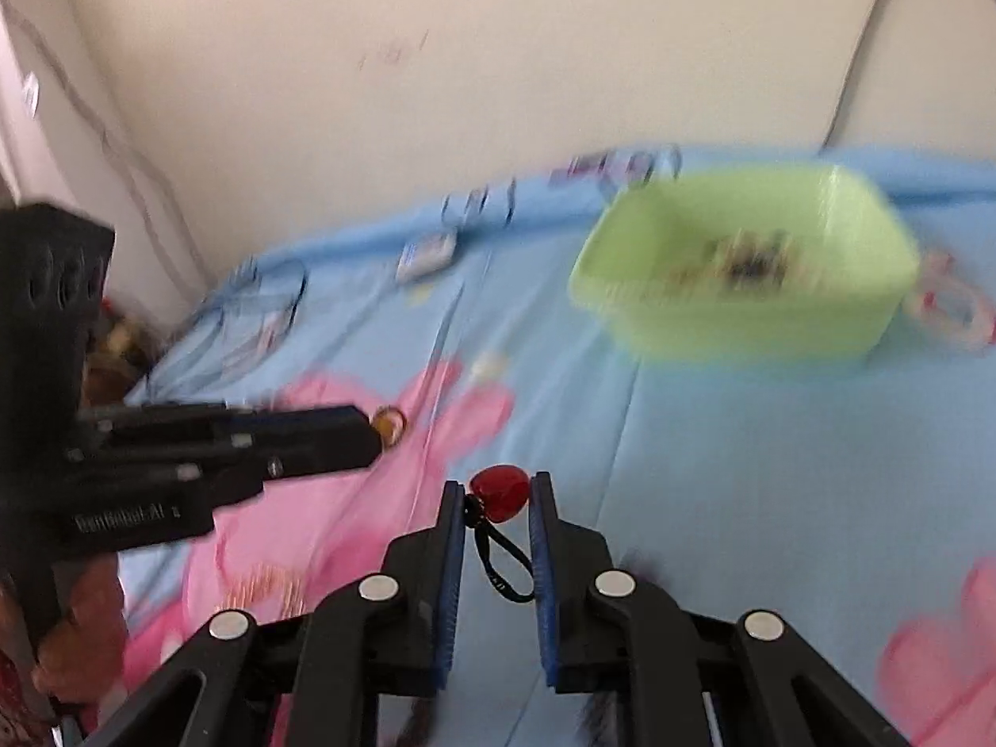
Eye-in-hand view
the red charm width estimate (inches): 0.5
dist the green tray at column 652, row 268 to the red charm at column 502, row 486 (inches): 9.5
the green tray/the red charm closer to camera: red charm
